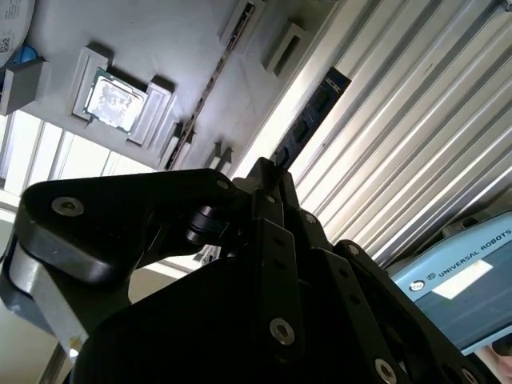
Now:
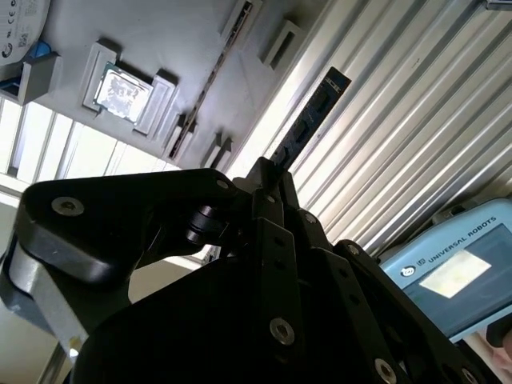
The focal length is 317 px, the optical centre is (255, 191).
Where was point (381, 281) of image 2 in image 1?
on the gripper
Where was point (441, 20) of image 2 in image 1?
[456, 23]
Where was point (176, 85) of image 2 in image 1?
[172, 92]
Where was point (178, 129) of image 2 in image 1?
[175, 139]
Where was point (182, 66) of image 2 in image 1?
[178, 72]
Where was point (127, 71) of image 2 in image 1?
[120, 78]
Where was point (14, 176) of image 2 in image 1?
[2, 187]
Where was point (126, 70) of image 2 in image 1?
[119, 77]
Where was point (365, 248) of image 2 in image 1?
[371, 260]
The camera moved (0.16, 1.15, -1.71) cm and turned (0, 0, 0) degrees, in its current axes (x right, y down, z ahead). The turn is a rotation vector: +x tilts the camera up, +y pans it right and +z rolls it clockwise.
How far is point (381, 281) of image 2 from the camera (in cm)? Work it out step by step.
In image 1: it moves with the camera, so can't triangulate
Depth ≈ 10.5 cm
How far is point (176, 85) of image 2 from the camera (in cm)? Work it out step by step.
In image 1: (172, 92)
Lens distortion: small
Corrected for the turn = (172, 92) rotated by (0, 0, 0) degrees = (172, 92)
Parallax in y = 92 - 85 = 7 px, too small to triangulate
Depth ≈ 25.9 cm
